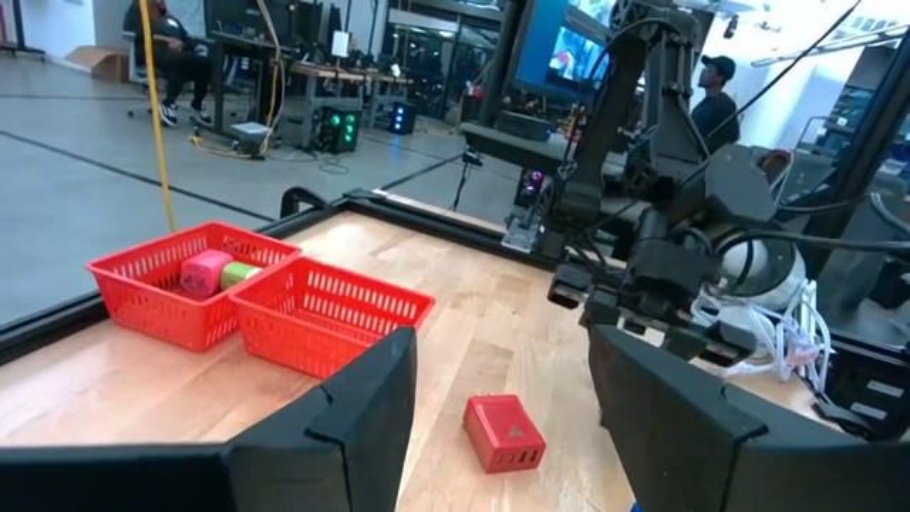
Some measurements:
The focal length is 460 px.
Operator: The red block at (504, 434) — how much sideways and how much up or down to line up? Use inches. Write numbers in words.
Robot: one inch to the right and seven inches down
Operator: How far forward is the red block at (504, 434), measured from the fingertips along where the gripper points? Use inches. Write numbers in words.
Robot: seven inches
